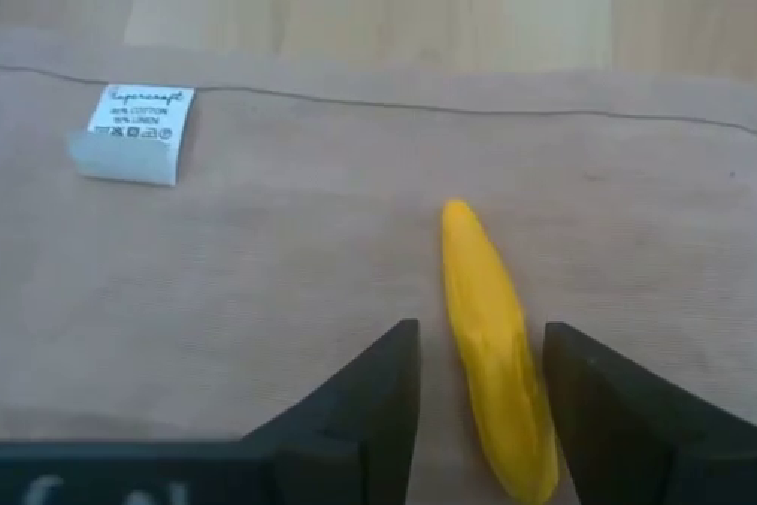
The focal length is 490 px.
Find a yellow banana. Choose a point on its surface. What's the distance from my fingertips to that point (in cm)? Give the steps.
Where the fingertips would meet: pixel (488, 349), depth ≈ 10.9 cm
Yellow banana: pixel (497, 359), depth ≈ 10.2 cm
Forward = object depth - fingertip depth = 10.2 - 10.9 = -0.7 cm
Right of the fingertips ≈ 0.1 cm
Down from the fingertips ≈ 0.1 cm
Distance = √(forward² + right² + down²) = √((-0.7)² + 0.1² + 0.1²) = 0.7 cm
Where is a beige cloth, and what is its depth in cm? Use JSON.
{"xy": [265, 299], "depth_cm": 11.4}
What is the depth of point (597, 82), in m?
0.13
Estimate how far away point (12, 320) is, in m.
0.11
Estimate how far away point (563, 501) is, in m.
0.10
